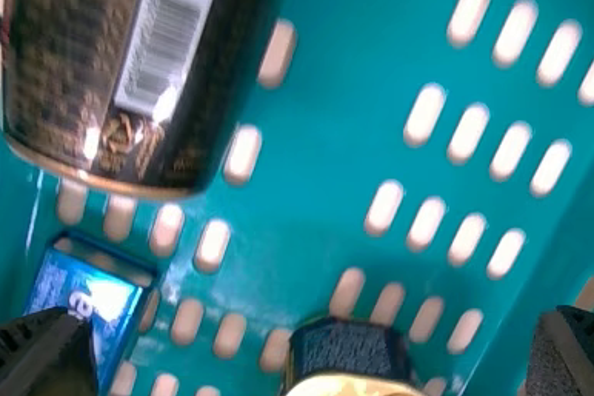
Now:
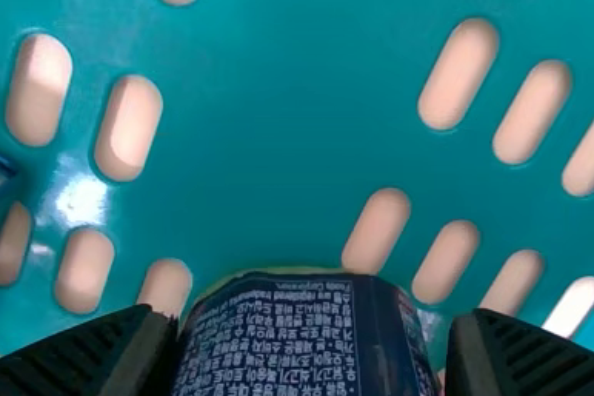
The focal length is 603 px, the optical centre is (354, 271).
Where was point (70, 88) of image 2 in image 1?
[182, 228]
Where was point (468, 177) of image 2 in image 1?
[395, 259]
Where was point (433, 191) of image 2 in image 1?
[377, 267]
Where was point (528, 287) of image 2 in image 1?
[438, 316]
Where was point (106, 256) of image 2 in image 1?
[199, 313]
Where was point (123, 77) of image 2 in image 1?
[209, 221]
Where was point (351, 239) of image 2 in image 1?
[334, 296]
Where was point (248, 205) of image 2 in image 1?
[276, 281]
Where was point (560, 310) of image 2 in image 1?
[460, 329]
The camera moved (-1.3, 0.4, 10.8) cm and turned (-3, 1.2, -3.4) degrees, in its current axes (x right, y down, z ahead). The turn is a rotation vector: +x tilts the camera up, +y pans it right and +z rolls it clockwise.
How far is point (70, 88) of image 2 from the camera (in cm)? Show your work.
Same point in image 1: (182, 228)
Lens distortion: small
Without the rotation = (182, 228) rotated by (3, -1.2, 3.4) degrees = (171, 185)
Shift in x = 171 − 70 = 101 px
Pixels from centre = 171 − 354 = -183 px
Depth = (focal length × move right − pixels from centre × move ahead) ÷ shift = (603 × (-1.3) − (-183) × 10.8) ÷ 101 = (-783.9 − (-1976.4)) ÷ 101 = 1192.5 ÷ 101 = 11.8 cm
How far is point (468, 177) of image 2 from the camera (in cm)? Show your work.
Same point in image 1: (395, 259)
Lens distortion: small
Without the rotation = (395, 259) rotated by (3, -1.2, 3.4) degrees = (384, 229)
Shift in x = 384 − 468 = -84 px
Pixels from centre = 384 − 354 = 30 px
Depth = (focal length × move right − pixels from centre × move ahead) ÷ shift = (603 × (-1.3) − 30 × 10.8) ÷ (-84) = (-783.9 − 324) ÷ (-84) = -1107.9 ÷ (-84) = 13.2 cm
